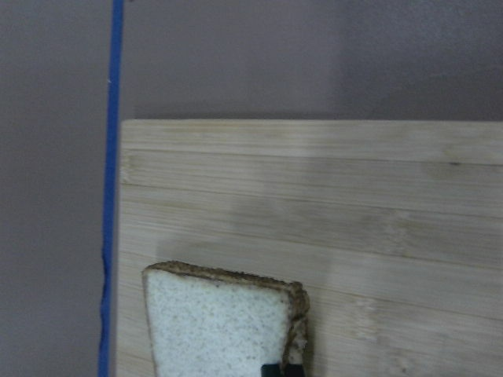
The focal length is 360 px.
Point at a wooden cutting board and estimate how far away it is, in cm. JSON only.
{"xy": [380, 214], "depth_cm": 17.8}
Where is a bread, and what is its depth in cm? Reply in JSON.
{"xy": [221, 322], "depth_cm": 16.1}
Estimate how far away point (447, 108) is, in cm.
17.8
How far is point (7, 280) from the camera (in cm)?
30.4
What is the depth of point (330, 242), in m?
0.187
